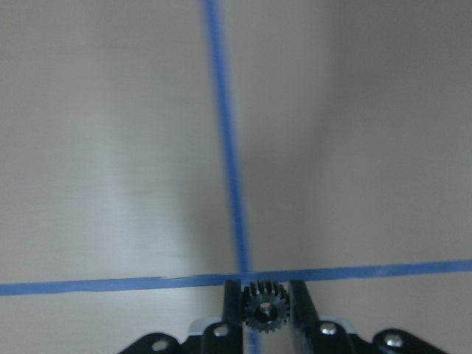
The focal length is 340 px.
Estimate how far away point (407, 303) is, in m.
0.274
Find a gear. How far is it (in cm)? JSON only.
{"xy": [266, 305], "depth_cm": 13.8}
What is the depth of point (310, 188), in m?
0.255
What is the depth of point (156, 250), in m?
0.266
